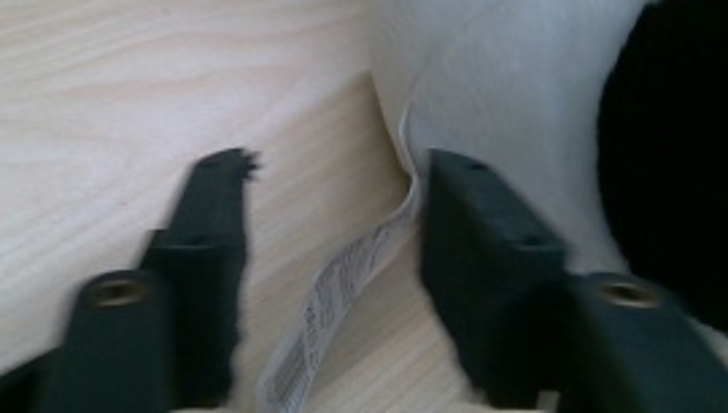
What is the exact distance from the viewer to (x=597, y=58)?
4.82 inches

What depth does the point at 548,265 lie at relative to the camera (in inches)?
3.04

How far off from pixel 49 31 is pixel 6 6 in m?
0.015

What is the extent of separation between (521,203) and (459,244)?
0.011m

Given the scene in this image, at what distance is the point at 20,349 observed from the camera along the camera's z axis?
11.7 cm

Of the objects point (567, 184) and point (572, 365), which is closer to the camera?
point (572, 365)

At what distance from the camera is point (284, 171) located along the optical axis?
0.532 feet

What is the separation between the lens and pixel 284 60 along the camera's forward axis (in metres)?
0.183

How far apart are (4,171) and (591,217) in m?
0.132

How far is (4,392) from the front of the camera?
0.061 meters

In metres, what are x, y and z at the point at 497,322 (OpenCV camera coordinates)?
(0.017, 0.015, 0.079)

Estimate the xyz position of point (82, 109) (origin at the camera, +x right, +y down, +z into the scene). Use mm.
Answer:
(-76, -26, 149)

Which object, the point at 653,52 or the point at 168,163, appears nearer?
the point at 653,52

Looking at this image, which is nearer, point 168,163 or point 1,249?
point 1,249

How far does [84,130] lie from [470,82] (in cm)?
9.8

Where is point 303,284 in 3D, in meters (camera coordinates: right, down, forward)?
(-0.016, 0.020, 0.148)

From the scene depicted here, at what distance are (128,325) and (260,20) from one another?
14.7cm

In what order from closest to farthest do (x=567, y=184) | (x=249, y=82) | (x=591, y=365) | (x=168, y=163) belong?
(x=591, y=365), (x=567, y=184), (x=168, y=163), (x=249, y=82)

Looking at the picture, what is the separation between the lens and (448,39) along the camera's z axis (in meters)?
0.133

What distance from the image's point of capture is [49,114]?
5.70 inches

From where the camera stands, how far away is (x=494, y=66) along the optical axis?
5.10 inches

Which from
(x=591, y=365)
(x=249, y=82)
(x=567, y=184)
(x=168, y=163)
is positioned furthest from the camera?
(x=249, y=82)

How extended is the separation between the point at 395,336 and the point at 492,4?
0.082m
